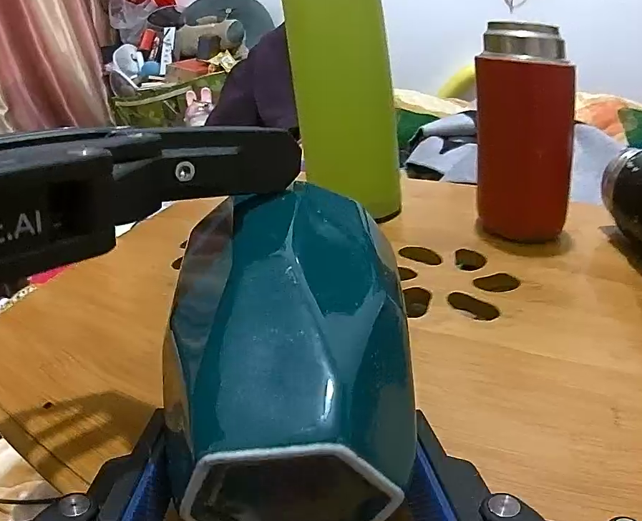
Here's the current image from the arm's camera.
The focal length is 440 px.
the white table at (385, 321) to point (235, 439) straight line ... white table not found
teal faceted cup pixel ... (287, 351)
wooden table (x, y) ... (580, 407)
